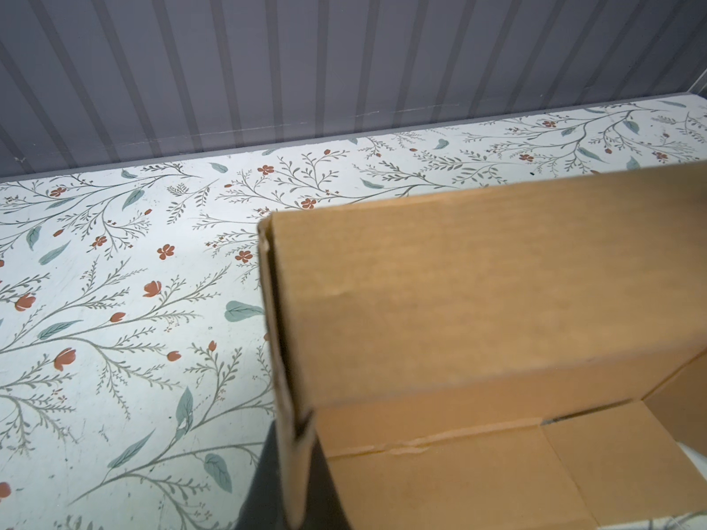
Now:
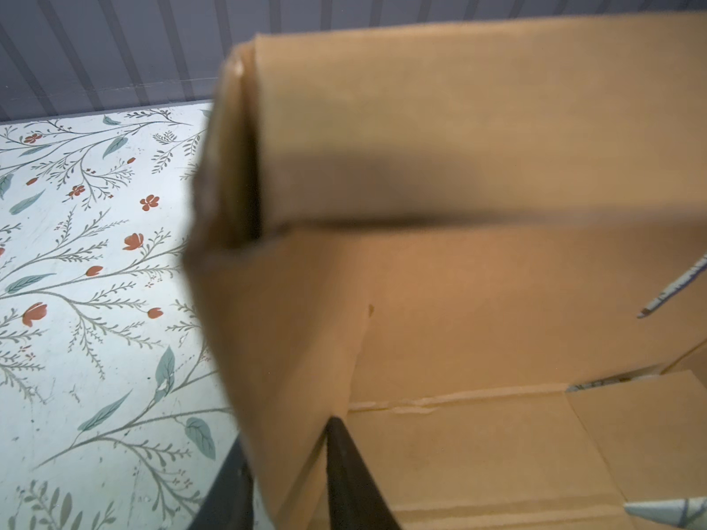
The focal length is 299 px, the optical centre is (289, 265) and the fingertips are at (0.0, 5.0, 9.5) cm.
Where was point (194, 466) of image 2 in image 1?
[213, 499]
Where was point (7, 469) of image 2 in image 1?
[45, 505]
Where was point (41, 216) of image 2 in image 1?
[68, 266]
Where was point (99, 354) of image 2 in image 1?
[125, 395]
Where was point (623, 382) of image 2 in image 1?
[590, 414]
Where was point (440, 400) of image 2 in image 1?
[430, 440]
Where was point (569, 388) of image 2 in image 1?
[544, 421]
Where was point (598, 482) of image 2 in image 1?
[574, 509]
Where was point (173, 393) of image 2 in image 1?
[192, 431]
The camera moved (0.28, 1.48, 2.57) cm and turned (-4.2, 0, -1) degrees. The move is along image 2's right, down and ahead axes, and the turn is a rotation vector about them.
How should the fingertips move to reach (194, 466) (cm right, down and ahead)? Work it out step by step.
Same point in image 1: (213, 499)
Lens distortion: small
With the camera's turn undone = (213, 499) rotated by (4.2, 0, 1) degrees = (213, 464)
Disparity in x = 213 − 194 = 19 px
Pixels from centre = 213 − 289 = -76 px
Depth = (focal length × move right − pixels from centre × move ahead) ÷ disparity = (299 × 0.28 − (-76) × 2.57) ÷ 19 = (83.72 − (-195.32)) ÷ 19 = 279.04 ÷ 19 = 14.7 cm
Right of the camera ≈ -4.7 cm
Down from the camera ≈ 9.3 cm
From the fingertips = (right, down, depth) − fingertips = (-4.7, 9.3, 14.7) − (0.0, 5.0, 9.5) = (-4.7, 4.3, 5.2) cm
Is that point where the fingertips would close? no
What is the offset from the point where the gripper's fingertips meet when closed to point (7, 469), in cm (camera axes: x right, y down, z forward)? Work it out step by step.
Same point in image 1: (45, 505)
Lens distortion: small
With the camera's turn undone = (45, 505) rotated by (4.2, 0, 1) degrees = (54, 467)
Disparity in x = 54 − 7 = 47 px
Pixels from centre = 54 − 289 = -235 px
Depth = (focal length × move right − pixels from centre × move ahead) ÷ disparity = (299 × 0.28 − (-235) × 2.57) ÷ 47 = (83.72 − (-603.95)) ÷ 47 = 687.67 ÷ 47 = 14.6 cm
Right of the camera ≈ -13.9 cm
Down from the camera ≈ 9.4 cm
From the fingertips = (right, down, depth) − fingertips = (-13.9, 9.4, 14.6) − (0.0, 5.0, 9.5) = (-13.9, 4.4, 5.1) cm
Is that point where the fingertips would close? no
